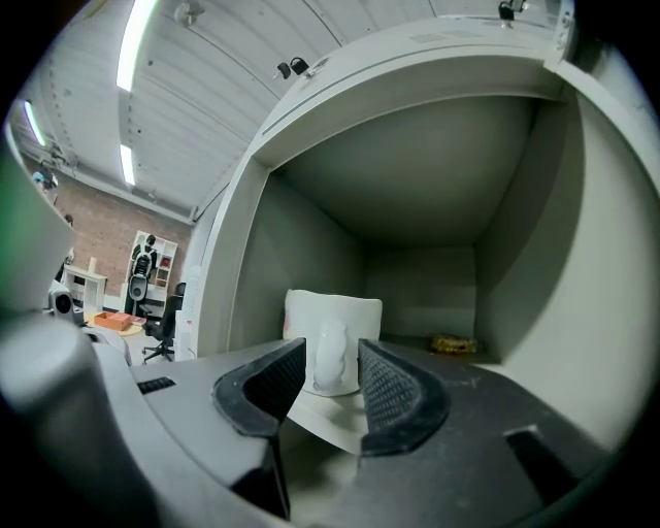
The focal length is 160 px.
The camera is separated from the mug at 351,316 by 117 millimetres.
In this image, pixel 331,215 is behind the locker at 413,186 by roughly 104 millimetres.
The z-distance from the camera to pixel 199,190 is 2443 millimetres.
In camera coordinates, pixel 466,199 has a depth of 174 millimetres.
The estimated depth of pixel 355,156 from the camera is 141 millimetres.
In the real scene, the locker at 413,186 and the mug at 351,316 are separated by 176 millimetres, point to point.
